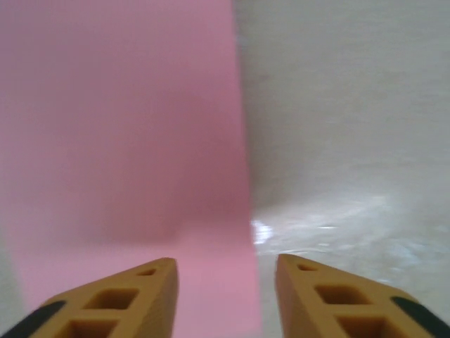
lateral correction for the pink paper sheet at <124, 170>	left
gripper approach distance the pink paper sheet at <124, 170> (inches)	1
